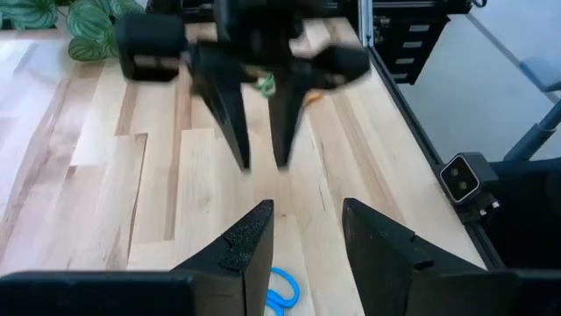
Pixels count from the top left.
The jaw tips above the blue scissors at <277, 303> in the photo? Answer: Yes
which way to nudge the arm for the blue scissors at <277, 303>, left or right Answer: Left
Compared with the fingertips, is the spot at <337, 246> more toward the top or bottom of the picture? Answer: Bottom
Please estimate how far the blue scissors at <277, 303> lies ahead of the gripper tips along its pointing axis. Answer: 10.4 centimetres
